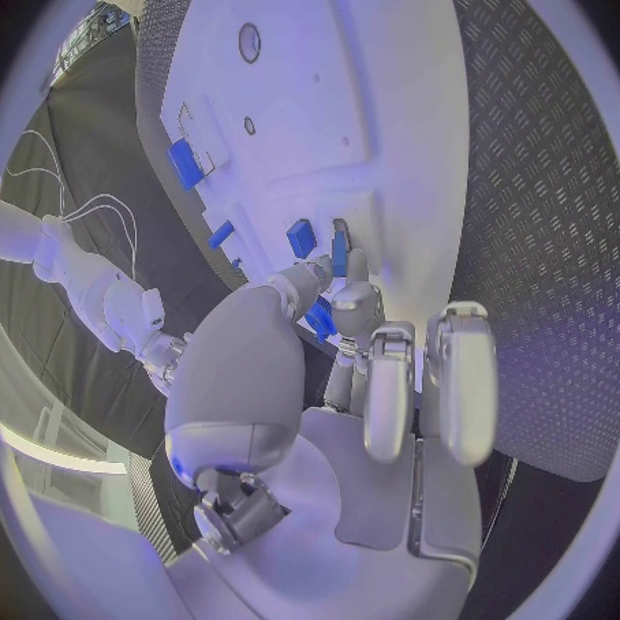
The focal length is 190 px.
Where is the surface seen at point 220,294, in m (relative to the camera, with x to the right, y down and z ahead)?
(-0.611, -0.084, 1.174)

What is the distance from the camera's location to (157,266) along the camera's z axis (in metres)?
0.824

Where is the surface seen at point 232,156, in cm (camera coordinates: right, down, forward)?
(-8.1, -12.6, 15.5)

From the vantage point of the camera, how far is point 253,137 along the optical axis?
0.115 m

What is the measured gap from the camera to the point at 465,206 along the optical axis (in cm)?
6.7

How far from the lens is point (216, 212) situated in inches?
9.63

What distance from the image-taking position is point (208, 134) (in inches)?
5.38

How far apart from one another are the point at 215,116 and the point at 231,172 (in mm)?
55

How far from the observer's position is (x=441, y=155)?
0.193 feet

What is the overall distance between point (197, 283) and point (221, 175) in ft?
3.394

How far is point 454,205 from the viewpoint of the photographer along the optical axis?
6.9 centimetres

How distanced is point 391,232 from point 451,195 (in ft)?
0.141

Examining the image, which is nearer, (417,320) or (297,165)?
(297,165)

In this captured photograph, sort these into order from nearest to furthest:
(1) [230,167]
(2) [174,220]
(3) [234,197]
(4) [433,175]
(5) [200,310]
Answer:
(4) [433,175] → (1) [230,167] → (3) [234,197] → (2) [174,220] → (5) [200,310]

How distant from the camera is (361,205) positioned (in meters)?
0.100

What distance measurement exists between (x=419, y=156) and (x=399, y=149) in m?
0.011

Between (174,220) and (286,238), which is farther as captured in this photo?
(174,220)

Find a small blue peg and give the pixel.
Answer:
(340, 247)
